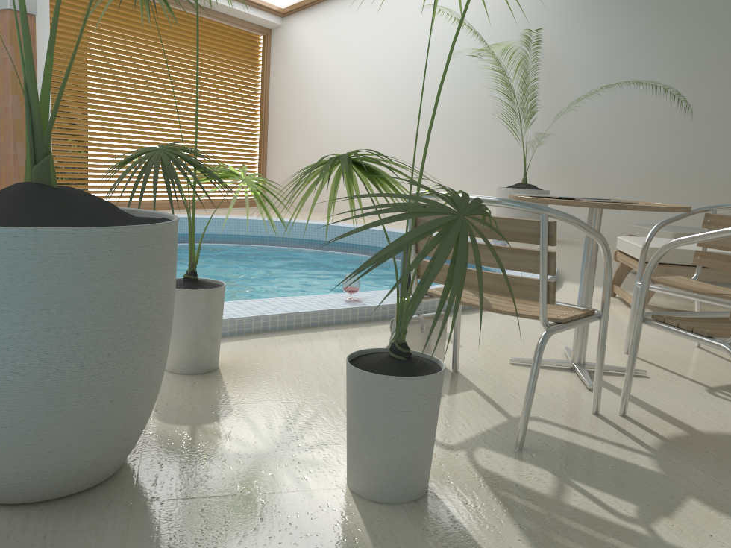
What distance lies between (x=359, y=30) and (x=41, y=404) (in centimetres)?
989

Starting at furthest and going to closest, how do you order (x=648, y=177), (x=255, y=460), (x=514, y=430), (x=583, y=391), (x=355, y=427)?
1. (x=648, y=177)
2. (x=583, y=391)
3. (x=514, y=430)
4. (x=255, y=460)
5. (x=355, y=427)

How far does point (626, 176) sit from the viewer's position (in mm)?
8636

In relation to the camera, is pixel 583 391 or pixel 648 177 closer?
pixel 583 391

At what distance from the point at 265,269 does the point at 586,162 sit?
481 centimetres

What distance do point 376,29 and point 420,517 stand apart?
968 centimetres

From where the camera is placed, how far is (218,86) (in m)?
10.6

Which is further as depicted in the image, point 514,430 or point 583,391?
point 583,391

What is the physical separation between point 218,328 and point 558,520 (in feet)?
4.67

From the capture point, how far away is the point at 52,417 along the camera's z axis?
138 cm

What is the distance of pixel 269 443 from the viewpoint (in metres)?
1.89

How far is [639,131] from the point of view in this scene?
27.9 feet

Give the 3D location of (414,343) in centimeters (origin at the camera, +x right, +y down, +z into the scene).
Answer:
(19, 28, 263)

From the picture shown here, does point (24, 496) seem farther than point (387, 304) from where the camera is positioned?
No

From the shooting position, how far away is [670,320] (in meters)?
2.14

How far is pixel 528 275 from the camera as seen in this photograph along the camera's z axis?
4890 mm

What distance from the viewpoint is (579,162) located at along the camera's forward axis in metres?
8.91

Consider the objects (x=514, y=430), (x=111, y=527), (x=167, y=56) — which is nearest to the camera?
(x=111, y=527)

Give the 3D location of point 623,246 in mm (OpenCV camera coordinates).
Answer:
(1707, -182, 4387)

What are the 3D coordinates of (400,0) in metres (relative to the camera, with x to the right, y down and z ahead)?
(0.52, -4.12, 9.95)

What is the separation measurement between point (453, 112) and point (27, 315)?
8.99 metres

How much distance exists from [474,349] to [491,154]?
690cm

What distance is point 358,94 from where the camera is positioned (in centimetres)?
1048
